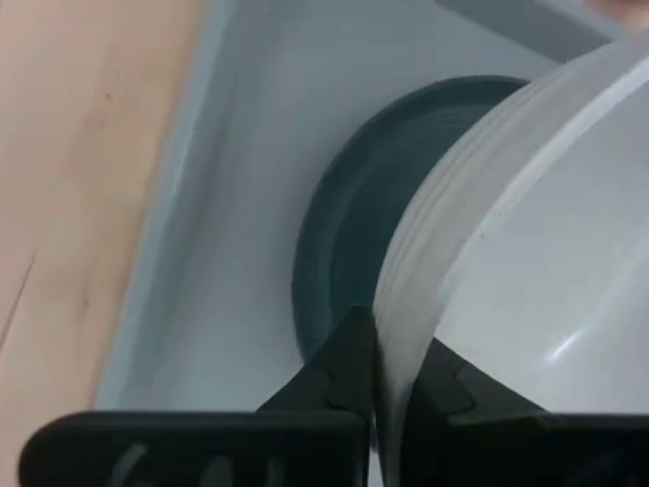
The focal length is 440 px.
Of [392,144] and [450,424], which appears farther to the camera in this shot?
[392,144]

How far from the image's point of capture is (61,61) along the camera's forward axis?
7.36 inches

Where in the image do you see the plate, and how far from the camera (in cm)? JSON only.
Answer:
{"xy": [349, 232], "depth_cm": 21.2}

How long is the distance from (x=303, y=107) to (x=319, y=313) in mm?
100

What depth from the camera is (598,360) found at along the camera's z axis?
0.479 ft

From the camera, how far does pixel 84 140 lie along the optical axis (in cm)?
19.2

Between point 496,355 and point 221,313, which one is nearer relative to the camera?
point 496,355

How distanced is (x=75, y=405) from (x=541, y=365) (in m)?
0.198

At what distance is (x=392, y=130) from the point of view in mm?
198

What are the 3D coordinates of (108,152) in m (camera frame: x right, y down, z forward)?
(-0.095, -0.040, 0.195)

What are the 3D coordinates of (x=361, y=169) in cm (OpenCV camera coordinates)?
(1.7, -3.4, 20.3)

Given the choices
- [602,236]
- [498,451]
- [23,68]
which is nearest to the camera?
[498,451]

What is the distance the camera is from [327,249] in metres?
0.211

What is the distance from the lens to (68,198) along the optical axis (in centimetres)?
19.3

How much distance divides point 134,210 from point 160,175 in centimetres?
2.0

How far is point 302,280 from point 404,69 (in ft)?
0.390

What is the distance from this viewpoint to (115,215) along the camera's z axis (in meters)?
0.198

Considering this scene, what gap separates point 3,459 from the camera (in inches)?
7.73
